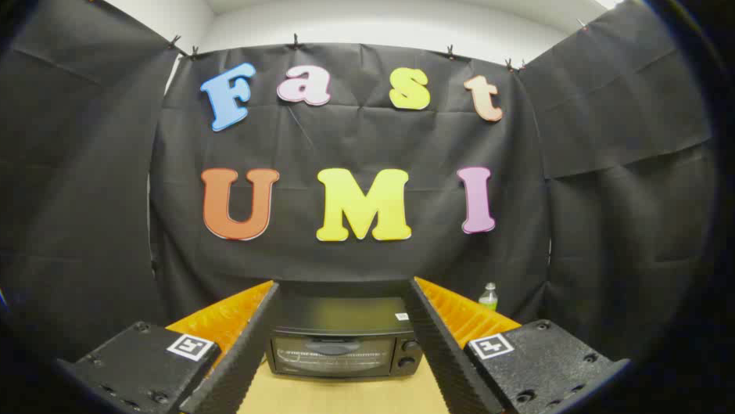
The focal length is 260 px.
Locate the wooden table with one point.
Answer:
(277, 407)

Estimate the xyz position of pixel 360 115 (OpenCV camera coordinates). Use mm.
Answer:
(-25, -429, 989)

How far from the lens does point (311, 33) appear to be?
1111 millimetres

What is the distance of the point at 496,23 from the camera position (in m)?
1.295

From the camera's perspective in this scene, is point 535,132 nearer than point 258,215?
No

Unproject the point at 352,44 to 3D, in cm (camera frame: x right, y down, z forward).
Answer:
(-5.6, -92.5, 102.9)

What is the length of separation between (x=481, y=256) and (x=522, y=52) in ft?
5.450

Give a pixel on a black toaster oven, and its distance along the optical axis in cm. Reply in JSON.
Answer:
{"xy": [342, 344], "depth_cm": 44.0}

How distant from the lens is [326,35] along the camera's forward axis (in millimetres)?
1121

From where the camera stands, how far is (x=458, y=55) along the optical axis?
111.1 cm

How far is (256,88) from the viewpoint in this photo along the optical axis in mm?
951

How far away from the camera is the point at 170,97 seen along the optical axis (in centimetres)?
83.1

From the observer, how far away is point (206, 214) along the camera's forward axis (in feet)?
2.811

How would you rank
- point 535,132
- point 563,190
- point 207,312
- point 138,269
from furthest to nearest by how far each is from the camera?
point 535,132, point 563,190, point 138,269, point 207,312

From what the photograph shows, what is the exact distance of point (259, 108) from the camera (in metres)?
0.944

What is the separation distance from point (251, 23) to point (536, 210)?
2.378 m

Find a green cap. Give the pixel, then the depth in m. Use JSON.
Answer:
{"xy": [488, 297], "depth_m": 0.666}

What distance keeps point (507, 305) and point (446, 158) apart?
2.685 feet

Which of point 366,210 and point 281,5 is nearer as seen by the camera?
point 366,210

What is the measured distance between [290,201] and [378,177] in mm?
348
